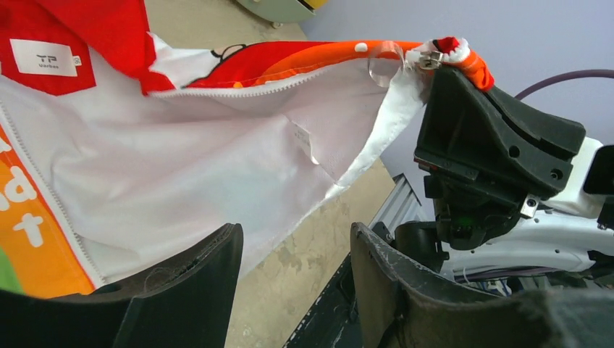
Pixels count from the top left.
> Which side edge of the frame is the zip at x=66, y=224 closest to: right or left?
left
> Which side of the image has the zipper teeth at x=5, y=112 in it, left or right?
left
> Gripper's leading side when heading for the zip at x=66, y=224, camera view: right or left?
left
